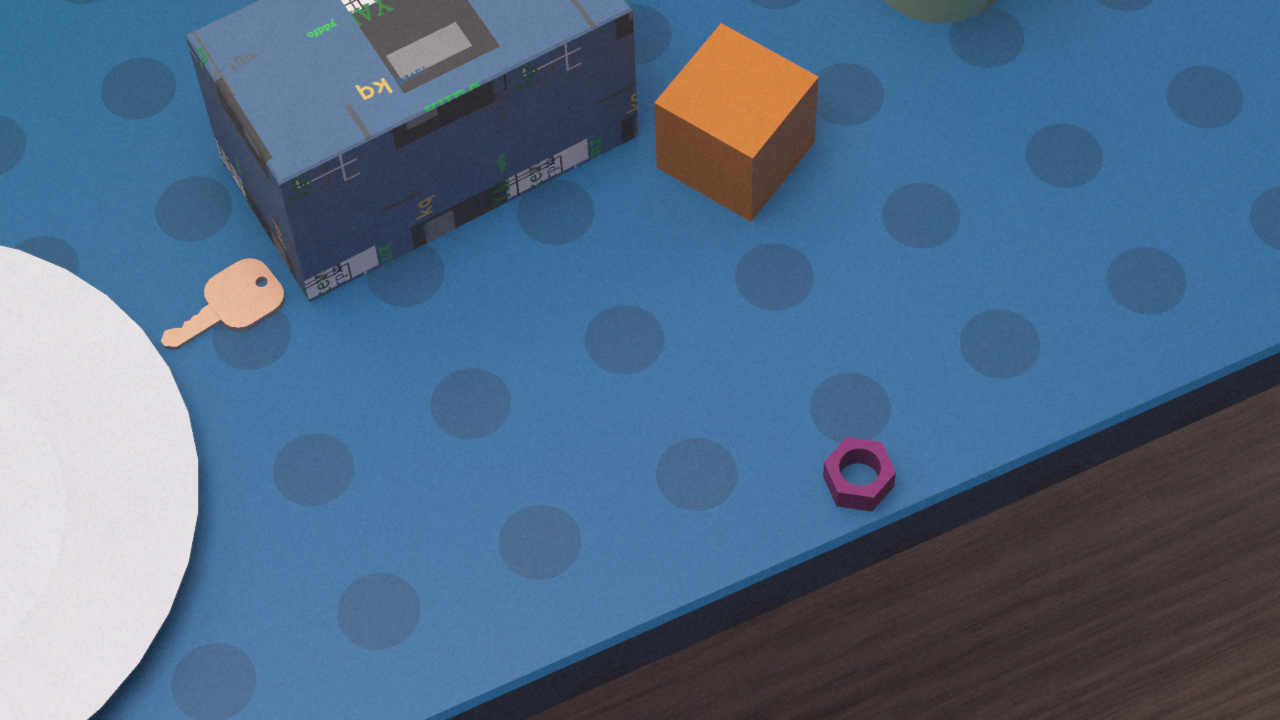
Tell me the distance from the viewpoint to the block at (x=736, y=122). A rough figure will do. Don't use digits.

Eighty-six centimetres

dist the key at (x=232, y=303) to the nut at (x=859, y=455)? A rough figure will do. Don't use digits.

Twenty-one centimetres

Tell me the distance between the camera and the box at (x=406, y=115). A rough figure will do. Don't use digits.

Eighty-three centimetres

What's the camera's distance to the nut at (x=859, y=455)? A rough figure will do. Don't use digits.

Eighty-four centimetres

